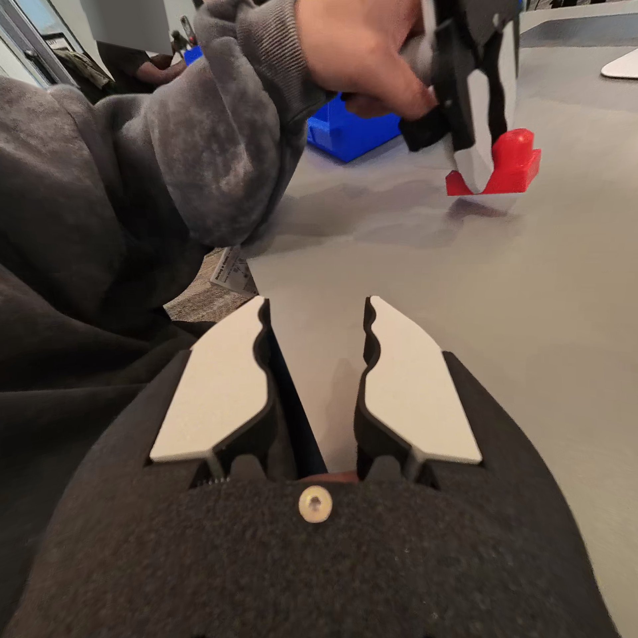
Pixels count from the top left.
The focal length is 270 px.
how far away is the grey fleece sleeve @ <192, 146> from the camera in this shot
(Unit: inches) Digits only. 9.5
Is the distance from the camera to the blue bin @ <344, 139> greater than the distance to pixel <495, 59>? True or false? true
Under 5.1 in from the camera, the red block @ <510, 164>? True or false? false
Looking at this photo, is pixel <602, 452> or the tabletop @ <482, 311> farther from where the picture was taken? tabletop @ <482, 311>
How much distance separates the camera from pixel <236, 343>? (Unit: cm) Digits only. 9.4
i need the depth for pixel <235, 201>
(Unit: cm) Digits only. 26.1
